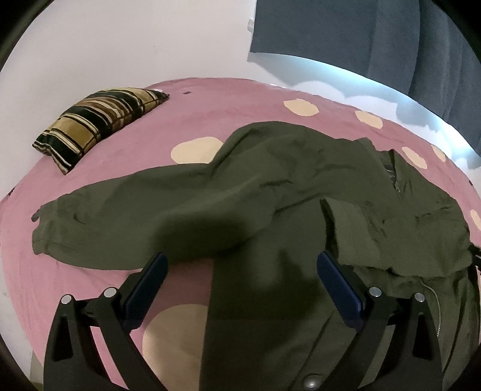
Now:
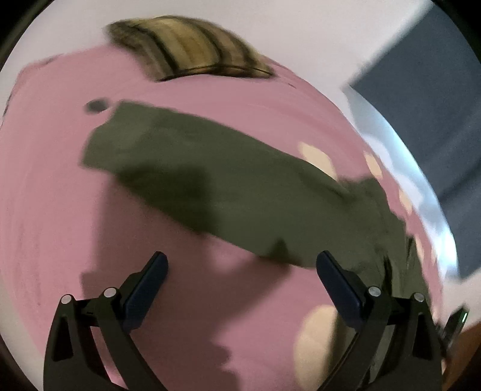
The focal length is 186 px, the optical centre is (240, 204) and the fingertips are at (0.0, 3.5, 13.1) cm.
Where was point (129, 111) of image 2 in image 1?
[45, 210]
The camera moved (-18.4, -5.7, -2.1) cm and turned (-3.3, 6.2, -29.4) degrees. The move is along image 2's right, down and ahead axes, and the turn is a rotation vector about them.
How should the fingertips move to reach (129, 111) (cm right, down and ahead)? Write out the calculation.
Same point in image 1: (45, 210)
Lens distortion: too large to triangulate
Estimated depth ≈ 15.7 cm
Right of the camera ≈ -12.0 cm
Down from the camera ≈ -10.2 cm
Offset = (right, down, depth) − fingertips = (-12.0, -10.2, 15.7) − (0.0, 3.5, 13.1) = (-12.0, -13.7, 2.6) cm
Between the fingers? no
